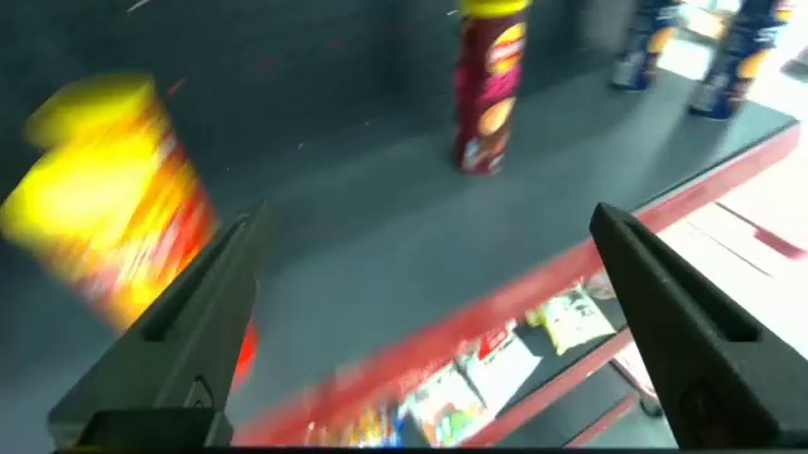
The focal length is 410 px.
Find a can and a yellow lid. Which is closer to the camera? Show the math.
Can: pixel (486, 42), depth ≈ 43.2 cm
Yellow lid: pixel (107, 98), depth ≈ 29.9 cm
Depths: 29.9 < 43.2
Closer to the camera: yellow lid
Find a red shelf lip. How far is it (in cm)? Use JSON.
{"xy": [388, 373], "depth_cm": 36.8}
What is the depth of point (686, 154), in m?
0.549
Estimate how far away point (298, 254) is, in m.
0.466
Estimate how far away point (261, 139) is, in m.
0.517
